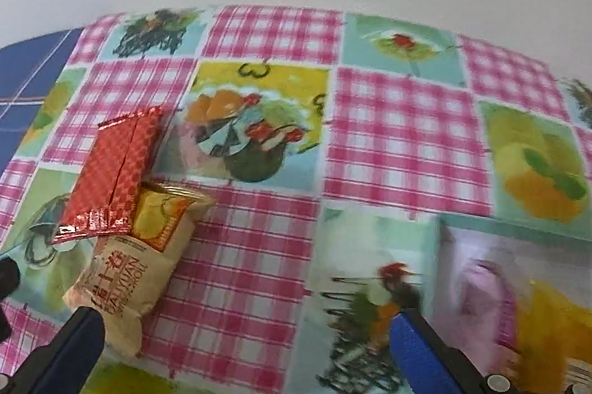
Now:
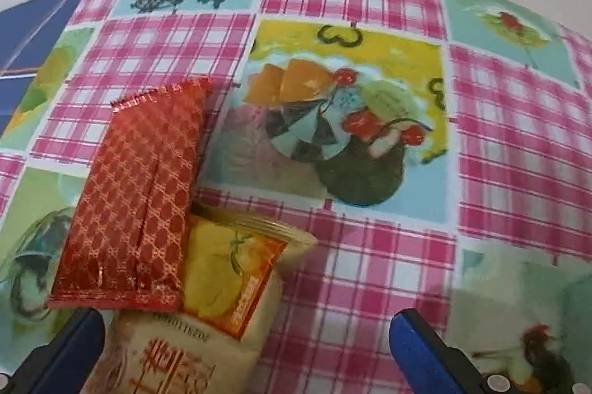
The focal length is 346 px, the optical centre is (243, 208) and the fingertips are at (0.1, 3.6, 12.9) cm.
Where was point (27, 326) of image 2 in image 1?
[36, 270]
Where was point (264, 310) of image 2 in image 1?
[178, 237]
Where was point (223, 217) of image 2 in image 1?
[160, 188]
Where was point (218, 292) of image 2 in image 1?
[152, 226]
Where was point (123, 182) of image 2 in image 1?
[103, 170]
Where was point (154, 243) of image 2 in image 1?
[119, 201]
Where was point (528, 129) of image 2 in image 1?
[398, 123]
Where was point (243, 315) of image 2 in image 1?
[166, 238]
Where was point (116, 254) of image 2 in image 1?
[97, 208]
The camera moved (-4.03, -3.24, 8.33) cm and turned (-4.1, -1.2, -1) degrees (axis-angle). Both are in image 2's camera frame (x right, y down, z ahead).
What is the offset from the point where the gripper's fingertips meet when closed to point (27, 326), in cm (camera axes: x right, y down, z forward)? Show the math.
Match in image 1: (36, 270)
Lens distortion: too large to triangulate
Estimated depth ~ 14.2 cm
Right of the camera ~ -10.9 cm
Down from the camera ~ 5.9 cm
Offset = (right, down, depth) - fingertips = (-10.9, 5.9, 14.2) - (0.1, 3.6, 12.9) = (-11.0, 2.3, 1.3) cm
Between the fingers? no
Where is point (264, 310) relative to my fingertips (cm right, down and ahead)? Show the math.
Match in image 1: (178, 237)
Lens distortion: small
Without the rotation = (178, 237) rotated by (4.1, 1.2, 1) degrees = (185, 211)
Shift in y = 211 - 310 = -99 px
Pixels from centre = 211 - 208 = 3 px
Depth = (focal length * move down - pixels from centre * move ahead) / shift = (346 * (-3.24) - 3 * 8.33) / (-99) = (-1121.04 - 24.99) / (-99) = -1146.03 / (-99) = 11.6 cm
Right of the camera = (x - centre x) * depth / focal length = (264 - 243) * 11.6 / 346 = 0.7 cm
Down from the camera = (y - centre y) * depth / focal length = (310 - 208) * 11.6 / 346 = 3.4 cm
Offset = (right, down, depth) - fingertips = (0.7, 3.4, 11.6) - (0.1, 3.6, 12.9) = (0.6, -0.2, -1.3) cm
Between the fingers? yes
